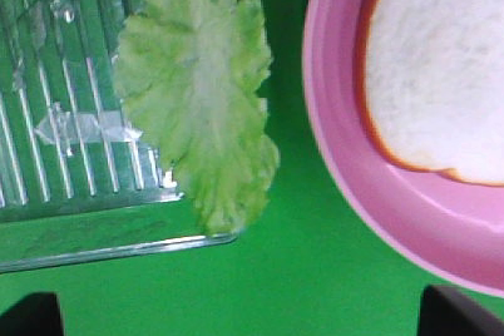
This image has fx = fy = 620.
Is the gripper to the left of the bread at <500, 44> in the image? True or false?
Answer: True.
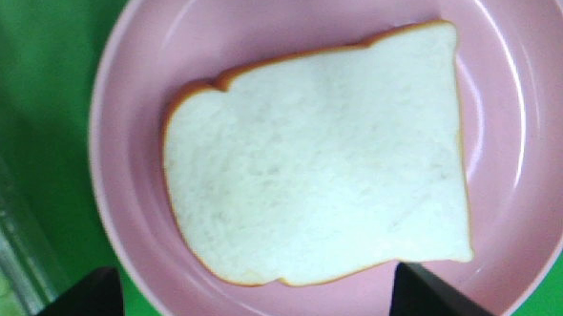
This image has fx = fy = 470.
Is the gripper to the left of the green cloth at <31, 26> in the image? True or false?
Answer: False.
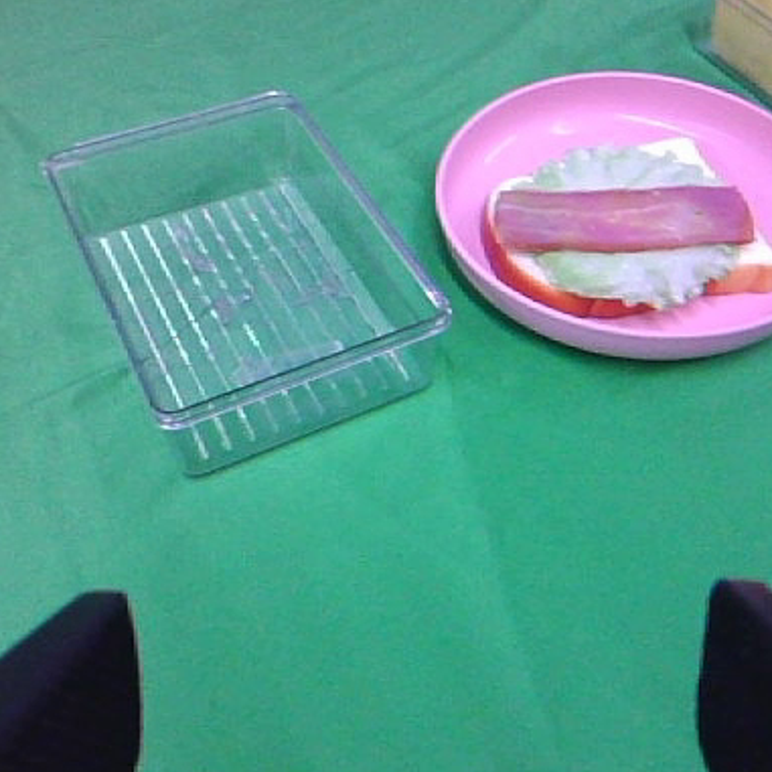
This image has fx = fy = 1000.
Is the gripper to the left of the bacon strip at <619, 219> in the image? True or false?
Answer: True.
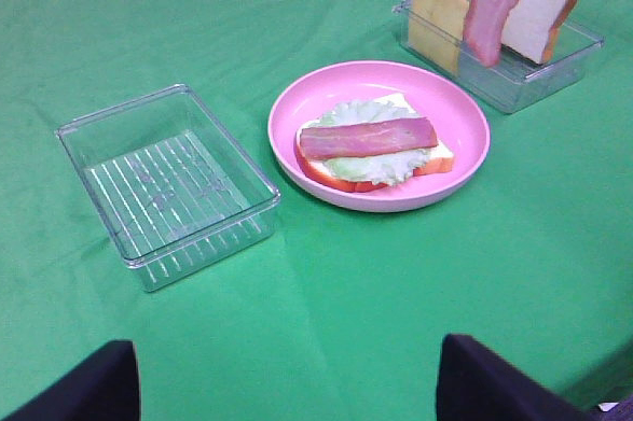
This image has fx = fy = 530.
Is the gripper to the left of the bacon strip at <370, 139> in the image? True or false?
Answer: True.
